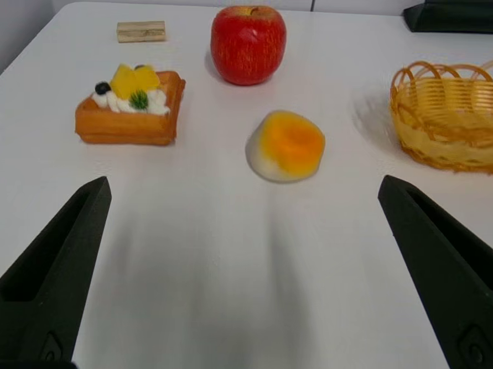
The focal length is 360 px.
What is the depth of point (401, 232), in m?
0.110
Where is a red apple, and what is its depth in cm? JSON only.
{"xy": [248, 37], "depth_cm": 33.7}
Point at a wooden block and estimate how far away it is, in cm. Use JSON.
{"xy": [147, 31], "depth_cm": 44.8}
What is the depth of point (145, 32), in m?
0.448
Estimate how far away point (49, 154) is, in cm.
30.4
